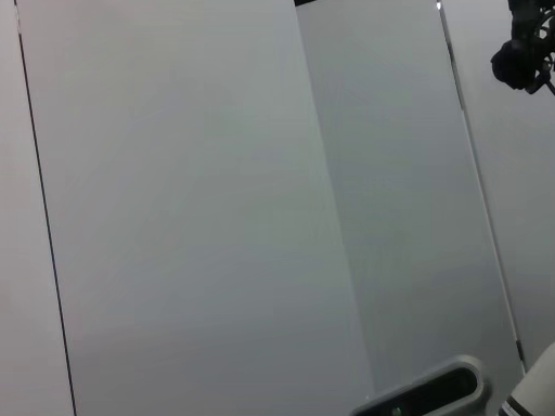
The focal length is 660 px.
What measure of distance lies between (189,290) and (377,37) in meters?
0.885

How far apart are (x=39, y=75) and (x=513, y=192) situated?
3.054 ft

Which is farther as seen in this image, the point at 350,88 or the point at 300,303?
the point at 350,88

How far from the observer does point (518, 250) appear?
1.324 meters

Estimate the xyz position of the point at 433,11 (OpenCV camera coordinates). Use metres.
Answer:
(0.334, -0.424, 1.454)

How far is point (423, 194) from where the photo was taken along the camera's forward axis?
1373 mm

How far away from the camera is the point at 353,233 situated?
138.1 centimetres

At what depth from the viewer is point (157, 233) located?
2.678ft

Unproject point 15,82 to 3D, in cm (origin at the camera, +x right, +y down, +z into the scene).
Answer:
(-32.7, -15.6, 83.2)

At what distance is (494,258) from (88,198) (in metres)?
0.844

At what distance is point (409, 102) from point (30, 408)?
39.39 inches

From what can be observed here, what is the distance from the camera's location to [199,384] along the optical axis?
2.580ft

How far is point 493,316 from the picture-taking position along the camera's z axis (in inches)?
51.49

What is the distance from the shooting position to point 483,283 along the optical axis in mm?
1321

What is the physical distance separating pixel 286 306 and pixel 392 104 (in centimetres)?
75.5

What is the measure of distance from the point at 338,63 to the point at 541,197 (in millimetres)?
513

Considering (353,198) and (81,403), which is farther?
(353,198)

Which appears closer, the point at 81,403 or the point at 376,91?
the point at 81,403

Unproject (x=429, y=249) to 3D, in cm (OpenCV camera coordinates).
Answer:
(30.9, 8.5, 134.7)

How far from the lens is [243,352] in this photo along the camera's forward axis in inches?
31.12

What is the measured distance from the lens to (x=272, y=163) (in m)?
0.822
